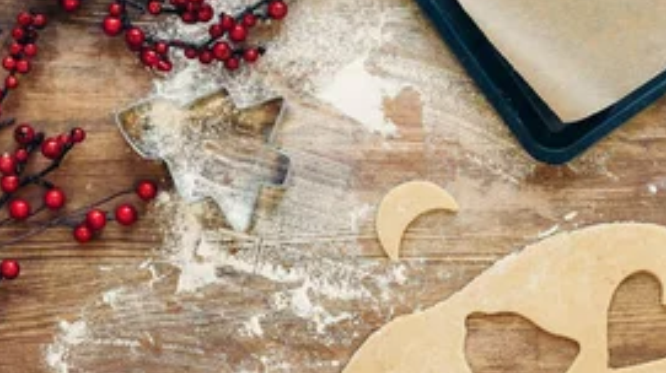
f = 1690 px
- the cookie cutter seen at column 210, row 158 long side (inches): 3.9
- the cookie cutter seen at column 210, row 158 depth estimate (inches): 35.9
